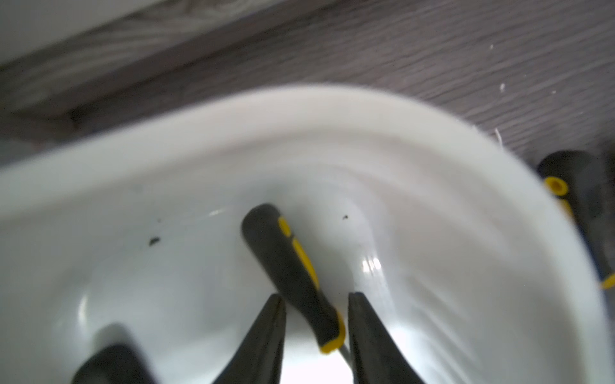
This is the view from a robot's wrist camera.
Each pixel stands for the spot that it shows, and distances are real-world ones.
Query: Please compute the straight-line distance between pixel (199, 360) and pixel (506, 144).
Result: 15.3 centimeters or so.
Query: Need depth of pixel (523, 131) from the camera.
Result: 9.3 centimeters.
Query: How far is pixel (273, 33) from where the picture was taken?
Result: 8.0 centimeters from the camera.
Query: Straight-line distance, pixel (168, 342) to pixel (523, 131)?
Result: approx 16.8 centimeters
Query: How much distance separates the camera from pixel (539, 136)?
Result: I'd estimate 9.4 centimeters.
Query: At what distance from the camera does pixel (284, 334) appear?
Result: 8.8 centimeters from the camera.
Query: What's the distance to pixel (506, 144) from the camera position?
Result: The depth is 9.2 centimeters.
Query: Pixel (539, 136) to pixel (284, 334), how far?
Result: Roughly 13.5 centimeters in a straight line.
